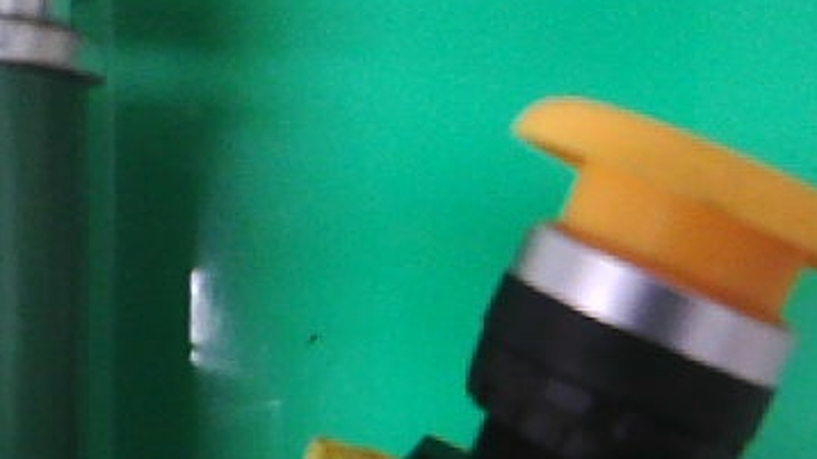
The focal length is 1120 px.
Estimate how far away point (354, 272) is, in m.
0.217
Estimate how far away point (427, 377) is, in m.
0.220
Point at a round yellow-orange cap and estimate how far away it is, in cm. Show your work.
Position in the image: (692, 211)
Edge pixels: (671, 279), (727, 148)
Apparent size = √((727 - 671)² + (279 - 148)²) = 142 px
Physical size ≈ 1.3 cm
Depth = focal length × physical size / apparent size = 1120 × 1.3 / 142 = 10.3 cm
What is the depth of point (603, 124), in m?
0.107
